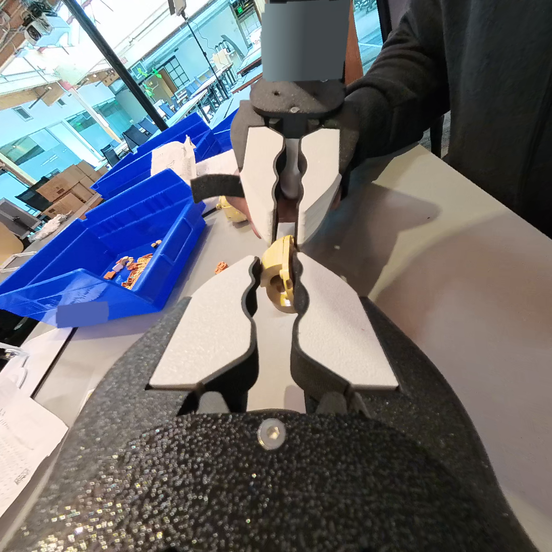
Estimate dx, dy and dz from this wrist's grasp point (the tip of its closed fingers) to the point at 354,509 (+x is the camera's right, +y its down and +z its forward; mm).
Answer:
(14, 51, -103)

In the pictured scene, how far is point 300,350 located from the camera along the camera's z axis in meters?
0.071

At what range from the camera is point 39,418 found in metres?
0.275

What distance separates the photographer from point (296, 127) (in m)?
0.177

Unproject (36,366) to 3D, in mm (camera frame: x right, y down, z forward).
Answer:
(-374, 142, 361)

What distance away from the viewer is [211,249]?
1.146 ft

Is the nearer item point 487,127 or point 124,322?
point 487,127

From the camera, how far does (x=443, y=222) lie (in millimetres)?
195

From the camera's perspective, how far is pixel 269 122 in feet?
0.560

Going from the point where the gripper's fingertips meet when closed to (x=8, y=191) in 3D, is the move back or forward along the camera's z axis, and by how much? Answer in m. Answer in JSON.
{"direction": "forward", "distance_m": 4.526}

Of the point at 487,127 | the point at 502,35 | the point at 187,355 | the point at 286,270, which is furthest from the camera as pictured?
the point at 487,127

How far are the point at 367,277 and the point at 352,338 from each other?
13.3 cm

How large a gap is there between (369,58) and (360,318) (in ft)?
12.600

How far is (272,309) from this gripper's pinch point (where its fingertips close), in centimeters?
9.1

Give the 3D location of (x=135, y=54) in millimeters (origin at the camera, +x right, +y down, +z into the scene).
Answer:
(-2880, -4534, 4740)

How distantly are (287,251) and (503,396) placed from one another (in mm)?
132

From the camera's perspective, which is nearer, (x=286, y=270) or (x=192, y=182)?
(x=286, y=270)

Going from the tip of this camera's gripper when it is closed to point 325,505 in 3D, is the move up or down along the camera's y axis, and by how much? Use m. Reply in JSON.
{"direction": "down", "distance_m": 0.051}

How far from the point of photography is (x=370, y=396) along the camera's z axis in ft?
0.197

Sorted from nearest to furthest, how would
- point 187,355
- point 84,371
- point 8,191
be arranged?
1. point 187,355
2. point 84,371
3. point 8,191

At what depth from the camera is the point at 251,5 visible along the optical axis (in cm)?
466.1

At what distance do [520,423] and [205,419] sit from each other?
14.8 centimetres

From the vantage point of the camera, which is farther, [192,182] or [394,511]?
[192,182]

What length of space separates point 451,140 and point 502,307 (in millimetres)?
189

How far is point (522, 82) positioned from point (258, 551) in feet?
0.829

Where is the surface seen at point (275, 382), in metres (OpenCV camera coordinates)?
(0.000, 0.081, 0.176)

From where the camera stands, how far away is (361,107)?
0.254 meters
